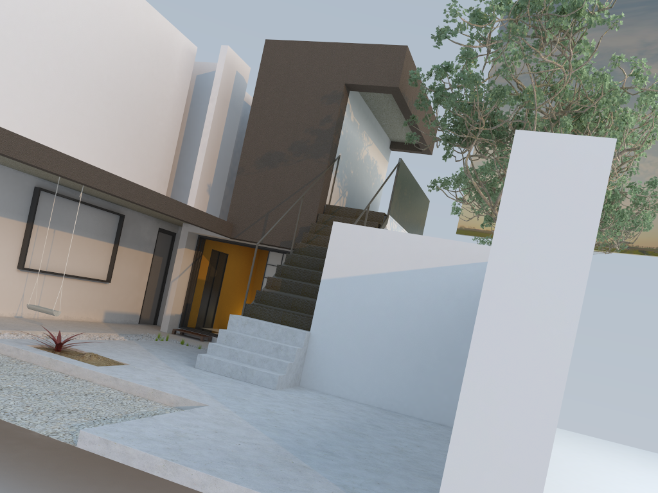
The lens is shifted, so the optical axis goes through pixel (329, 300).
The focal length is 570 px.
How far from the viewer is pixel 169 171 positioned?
11.6m

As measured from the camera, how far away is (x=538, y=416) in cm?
282

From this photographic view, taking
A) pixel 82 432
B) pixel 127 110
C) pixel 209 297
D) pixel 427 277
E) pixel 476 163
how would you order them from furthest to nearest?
pixel 476 163
pixel 209 297
pixel 127 110
pixel 427 277
pixel 82 432

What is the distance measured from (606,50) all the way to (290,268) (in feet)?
55.3

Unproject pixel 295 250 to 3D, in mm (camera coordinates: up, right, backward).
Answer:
(807, -540, -9261)

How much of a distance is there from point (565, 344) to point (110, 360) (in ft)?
17.0

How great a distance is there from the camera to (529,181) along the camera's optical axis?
292cm

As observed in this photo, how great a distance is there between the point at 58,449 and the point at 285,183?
6.20m

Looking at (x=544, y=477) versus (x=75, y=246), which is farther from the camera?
(x=75, y=246)

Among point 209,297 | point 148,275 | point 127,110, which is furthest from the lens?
point 209,297

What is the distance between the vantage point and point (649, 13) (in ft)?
61.9

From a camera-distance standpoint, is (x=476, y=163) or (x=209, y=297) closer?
(x=209, y=297)

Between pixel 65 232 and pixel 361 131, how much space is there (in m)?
5.79

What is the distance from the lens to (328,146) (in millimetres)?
9996

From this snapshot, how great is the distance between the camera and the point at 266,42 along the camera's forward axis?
10561mm

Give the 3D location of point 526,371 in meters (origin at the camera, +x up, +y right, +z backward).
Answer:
(-0.36, 1.00, -2.86)

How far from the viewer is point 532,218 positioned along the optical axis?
9.53 feet

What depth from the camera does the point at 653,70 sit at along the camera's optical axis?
18573 millimetres

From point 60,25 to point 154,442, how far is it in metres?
7.52

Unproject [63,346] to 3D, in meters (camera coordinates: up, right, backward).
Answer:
(-0.53, -3.05, -6.52)

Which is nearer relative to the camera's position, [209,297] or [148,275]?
[148,275]

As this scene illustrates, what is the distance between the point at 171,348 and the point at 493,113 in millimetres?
6111

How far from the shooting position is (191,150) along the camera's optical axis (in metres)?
12.3
